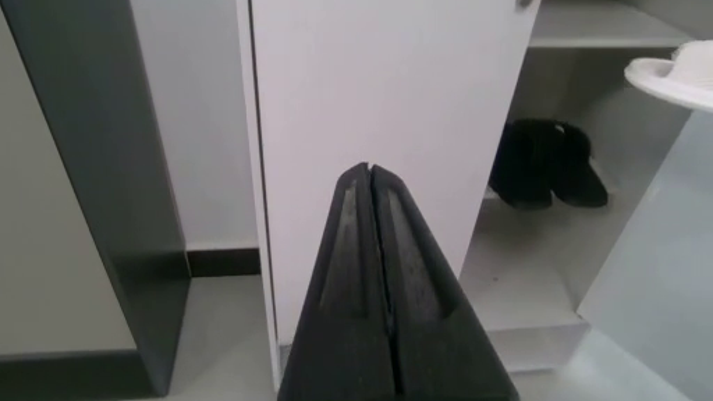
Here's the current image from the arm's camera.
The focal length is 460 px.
When you look at this picture and think about how far things are from the camera, which would you say is nearer, the point at (x=364, y=54) or the point at (x=166, y=13)? Format: JSON

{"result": "point at (x=364, y=54)"}

What's the distance from my viewpoint to the point at (x=148, y=284)? Give it in metres. Format: JSON

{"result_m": 0.660}

How far does the point at (x=645, y=106) lie from the point of view of this shot? Give it in metres. Format: JSON

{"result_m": 0.591}

what is distance of the point at (x=64, y=217) to the camera
Give it in metres. Format: JSON

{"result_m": 0.488}

From the camera's point of view, is the point at (x=130, y=63) more than 1.4 metres away? Format: JSON

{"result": false}

How far off is the point at (x=543, y=88) from whoever took this picture? Give it in metres. Format: JSON

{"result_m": 0.744}

